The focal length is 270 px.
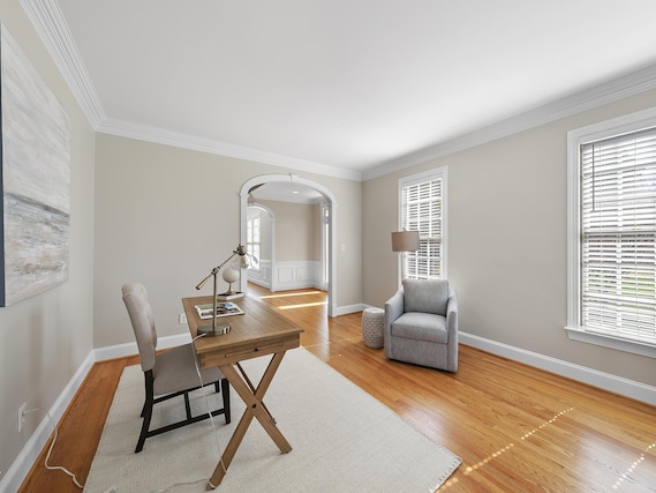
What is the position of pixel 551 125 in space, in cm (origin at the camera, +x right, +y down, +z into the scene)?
(229, -123, 276)

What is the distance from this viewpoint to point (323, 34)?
1.86 metres

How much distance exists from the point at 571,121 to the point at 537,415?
2.67 m

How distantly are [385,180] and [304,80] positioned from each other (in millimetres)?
2727

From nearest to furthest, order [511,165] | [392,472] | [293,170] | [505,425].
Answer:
[392,472] < [505,425] < [511,165] < [293,170]

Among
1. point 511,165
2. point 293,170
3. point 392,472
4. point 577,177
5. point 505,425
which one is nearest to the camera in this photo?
point 392,472

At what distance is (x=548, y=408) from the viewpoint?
2176 mm

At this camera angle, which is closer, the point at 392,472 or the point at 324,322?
the point at 392,472

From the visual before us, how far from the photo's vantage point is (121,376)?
108 inches

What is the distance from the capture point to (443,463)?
1630mm

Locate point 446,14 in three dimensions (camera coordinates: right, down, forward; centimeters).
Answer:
(74, -143, 168)

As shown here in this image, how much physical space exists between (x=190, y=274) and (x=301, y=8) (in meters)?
3.09

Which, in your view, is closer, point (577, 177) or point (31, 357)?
point (31, 357)

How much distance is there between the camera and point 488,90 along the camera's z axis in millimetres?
2508

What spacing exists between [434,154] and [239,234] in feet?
9.89

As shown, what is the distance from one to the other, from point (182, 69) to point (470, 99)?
2627 mm

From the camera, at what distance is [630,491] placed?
144 cm

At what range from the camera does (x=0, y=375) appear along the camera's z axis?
1.36 m

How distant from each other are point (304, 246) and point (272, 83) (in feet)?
20.0

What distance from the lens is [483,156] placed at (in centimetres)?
335

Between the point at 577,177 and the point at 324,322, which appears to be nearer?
the point at 577,177

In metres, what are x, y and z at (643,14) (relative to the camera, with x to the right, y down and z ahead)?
(1.95, -1.43, 1.66)

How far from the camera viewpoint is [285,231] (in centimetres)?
805
